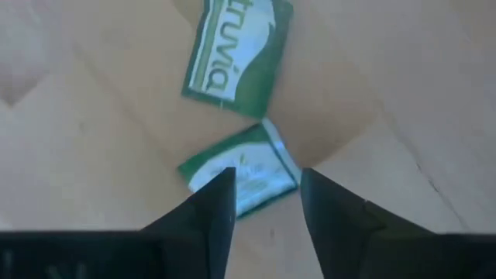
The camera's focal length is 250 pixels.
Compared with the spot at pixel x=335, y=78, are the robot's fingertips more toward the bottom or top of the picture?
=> Bottom
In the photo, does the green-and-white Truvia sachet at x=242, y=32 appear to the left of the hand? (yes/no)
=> Yes
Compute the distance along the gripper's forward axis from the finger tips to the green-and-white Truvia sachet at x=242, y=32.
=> 27mm
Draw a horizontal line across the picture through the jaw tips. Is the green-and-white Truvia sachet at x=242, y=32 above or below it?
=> Above
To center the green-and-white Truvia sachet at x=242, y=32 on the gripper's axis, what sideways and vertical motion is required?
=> 13mm left and 61mm up
